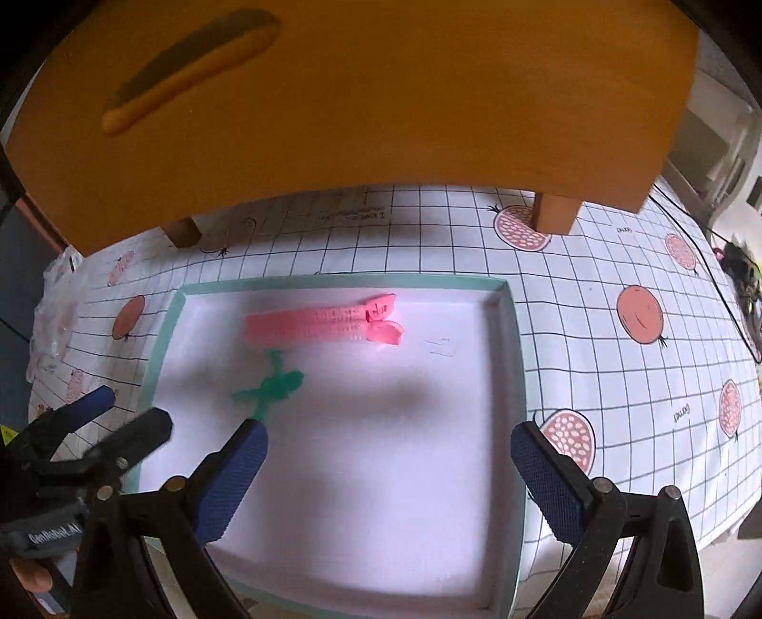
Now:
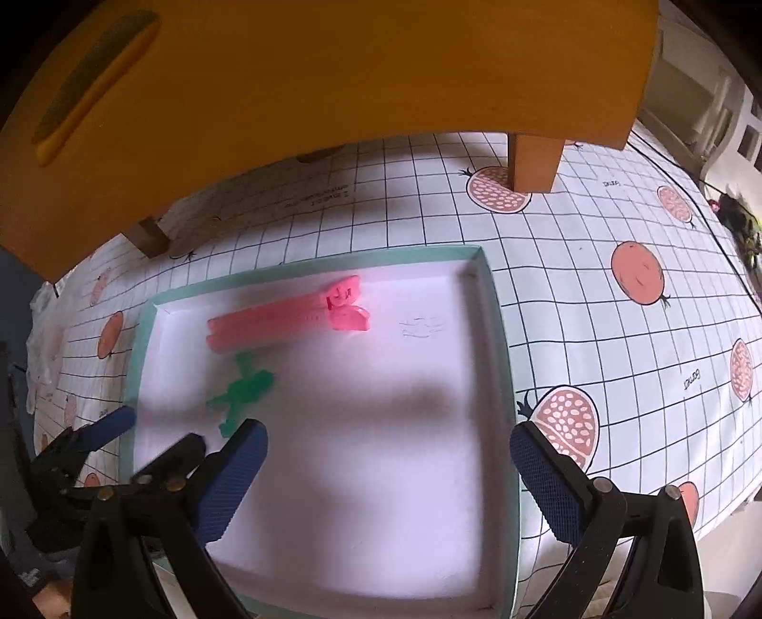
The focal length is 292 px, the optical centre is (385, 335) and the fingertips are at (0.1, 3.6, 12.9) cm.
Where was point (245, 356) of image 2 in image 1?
[278, 356]
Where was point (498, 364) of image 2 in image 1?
[513, 385]
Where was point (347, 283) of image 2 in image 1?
[384, 299]
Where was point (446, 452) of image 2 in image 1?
[457, 460]
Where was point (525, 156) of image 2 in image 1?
[550, 201]
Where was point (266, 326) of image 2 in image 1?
[302, 330]
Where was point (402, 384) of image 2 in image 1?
[424, 395]
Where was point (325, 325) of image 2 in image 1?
[360, 336]
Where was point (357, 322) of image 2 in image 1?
[391, 336]
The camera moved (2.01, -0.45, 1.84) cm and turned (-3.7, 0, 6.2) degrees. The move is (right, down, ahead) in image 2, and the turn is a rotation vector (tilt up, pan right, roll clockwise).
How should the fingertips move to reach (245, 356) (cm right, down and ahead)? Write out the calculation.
In image 1: (278, 356)
Lens distortion: too large to triangulate
Depth by eye ≈ 19.9 cm
Right of the camera ≈ -10.3 cm
Down from the camera ≈ 1.6 cm
From the fingertips = (right, down, depth) − fingertips = (-10.3, 1.6, 19.9) − (0.1, 3.6, 12.9) = (-10.4, -2.0, 7.0) cm
Between the fingers? no
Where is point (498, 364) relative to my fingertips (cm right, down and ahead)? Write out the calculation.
In image 1: (513, 385)
Lens distortion: too large to triangulate
Depth by eye ≈ 15.7 cm
Right of the camera ≈ 6.4 cm
Down from the camera ≈ 1.6 cm
From the fingertips = (right, down, depth) − fingertips = (6.4, 1.6, 15.7) − (0.1, 3.6, 12.9) = (6.3, -2.0, 2.8) cm
Between the fingers? no
